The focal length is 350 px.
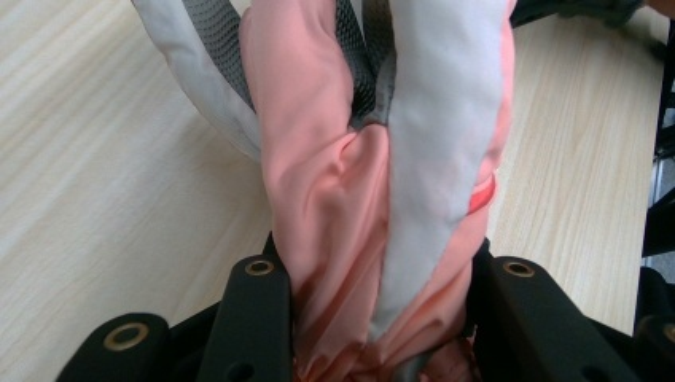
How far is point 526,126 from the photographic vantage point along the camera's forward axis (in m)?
0.215

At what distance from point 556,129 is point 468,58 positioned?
0.669 feet

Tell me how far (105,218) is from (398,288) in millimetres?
125

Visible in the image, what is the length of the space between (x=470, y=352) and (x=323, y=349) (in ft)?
0.110

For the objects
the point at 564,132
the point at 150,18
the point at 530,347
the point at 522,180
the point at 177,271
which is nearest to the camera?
the point at 530,347

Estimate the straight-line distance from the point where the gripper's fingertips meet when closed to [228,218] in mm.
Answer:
68

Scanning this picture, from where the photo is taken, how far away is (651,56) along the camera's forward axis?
27.5 centimetres

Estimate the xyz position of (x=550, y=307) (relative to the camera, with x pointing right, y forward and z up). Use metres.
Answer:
(0.038, 0.062, -0.021)

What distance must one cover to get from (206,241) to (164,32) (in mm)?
91

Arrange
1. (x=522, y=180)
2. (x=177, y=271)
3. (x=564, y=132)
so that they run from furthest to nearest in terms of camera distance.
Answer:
1. (x=564, y=132)
2. (x=522, y=180)
3. (x=177, y=271)

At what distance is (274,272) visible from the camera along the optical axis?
74 mm

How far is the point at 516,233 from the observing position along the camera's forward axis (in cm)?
19.3

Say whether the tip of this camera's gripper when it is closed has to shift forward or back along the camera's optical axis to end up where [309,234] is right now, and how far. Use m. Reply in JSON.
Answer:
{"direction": "back", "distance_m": 0.041}

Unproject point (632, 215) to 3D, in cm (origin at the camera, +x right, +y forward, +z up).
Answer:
(19.3, 22.4, -1.6)

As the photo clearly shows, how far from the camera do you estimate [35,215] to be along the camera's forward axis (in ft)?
0.425

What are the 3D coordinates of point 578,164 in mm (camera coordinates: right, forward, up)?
(155, 221, 17)

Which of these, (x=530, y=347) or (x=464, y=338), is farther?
(x=464, y=338)

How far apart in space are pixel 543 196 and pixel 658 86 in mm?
164

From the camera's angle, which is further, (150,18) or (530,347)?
(150,18)

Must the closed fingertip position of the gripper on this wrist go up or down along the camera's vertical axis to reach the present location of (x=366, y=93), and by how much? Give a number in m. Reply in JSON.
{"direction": "up", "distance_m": 0.030}

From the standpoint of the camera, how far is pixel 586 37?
25.7 centimetres

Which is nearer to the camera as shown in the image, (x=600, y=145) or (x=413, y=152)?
(x=413, y=152)

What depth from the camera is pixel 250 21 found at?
0.248 feet

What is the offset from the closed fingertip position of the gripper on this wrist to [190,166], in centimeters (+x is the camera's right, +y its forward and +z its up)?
(-7.4, 3.7, 1.8)

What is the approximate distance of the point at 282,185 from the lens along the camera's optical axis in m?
0.073

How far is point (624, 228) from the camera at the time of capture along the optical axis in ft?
0.721

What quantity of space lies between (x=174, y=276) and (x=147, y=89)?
0.272ft
